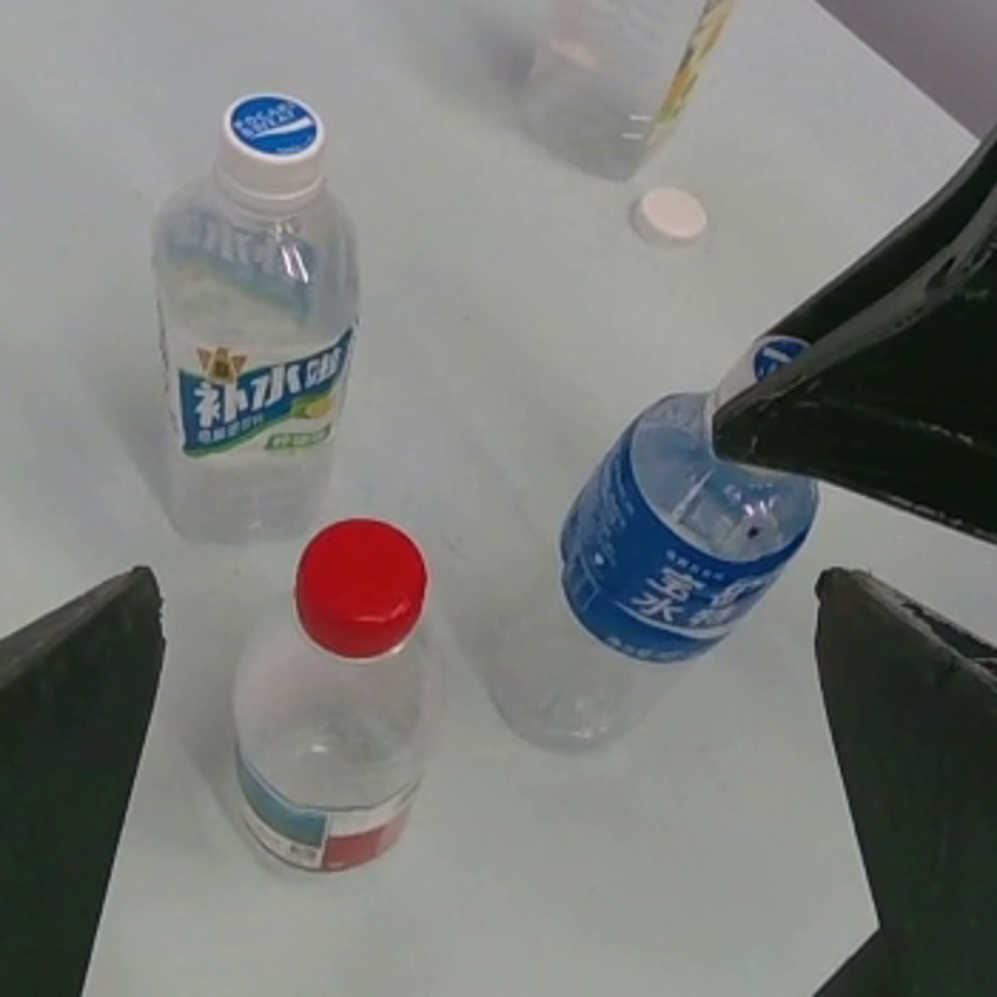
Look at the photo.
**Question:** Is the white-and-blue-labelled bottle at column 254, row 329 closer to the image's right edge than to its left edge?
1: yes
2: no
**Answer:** 2: no

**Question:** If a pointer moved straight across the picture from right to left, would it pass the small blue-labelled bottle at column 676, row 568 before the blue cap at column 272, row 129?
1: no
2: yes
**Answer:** 2: yes

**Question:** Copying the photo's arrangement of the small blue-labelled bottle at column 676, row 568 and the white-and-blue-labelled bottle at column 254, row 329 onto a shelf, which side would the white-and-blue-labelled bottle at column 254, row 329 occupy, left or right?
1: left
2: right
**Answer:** 1: left

